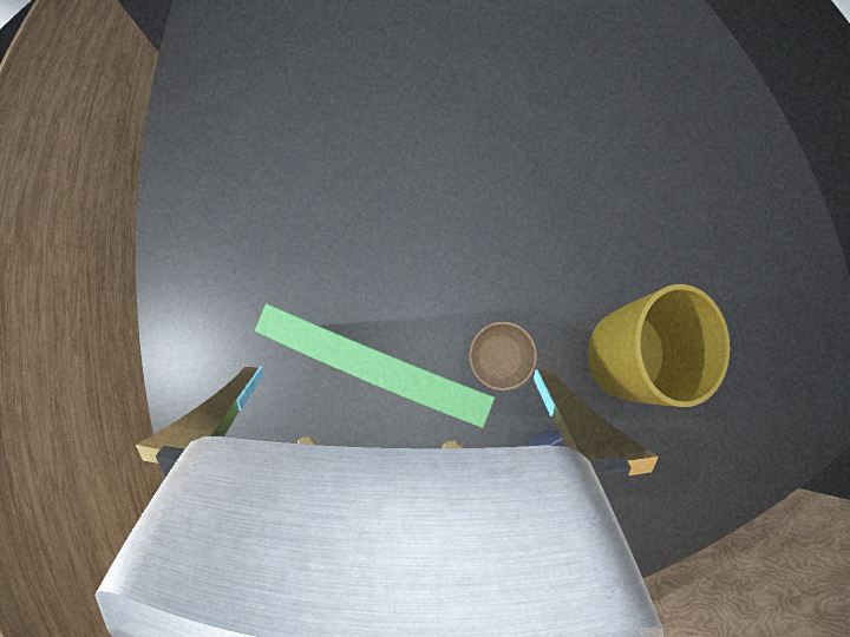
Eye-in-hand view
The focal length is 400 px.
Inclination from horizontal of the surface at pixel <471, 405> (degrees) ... 0°
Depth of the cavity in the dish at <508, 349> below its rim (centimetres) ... 2.1 cm
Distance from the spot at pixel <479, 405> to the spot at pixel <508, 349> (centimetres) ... 14.7 cm
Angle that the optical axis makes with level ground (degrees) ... 81°
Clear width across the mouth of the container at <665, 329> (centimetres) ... 9.8 cm
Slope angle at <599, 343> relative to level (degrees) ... 88°
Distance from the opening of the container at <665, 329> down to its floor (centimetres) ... 11.6 cm
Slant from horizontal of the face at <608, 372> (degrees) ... 88°
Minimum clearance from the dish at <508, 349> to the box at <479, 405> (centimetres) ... 0.9 cm
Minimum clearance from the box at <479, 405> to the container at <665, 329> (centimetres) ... 12.5 cm
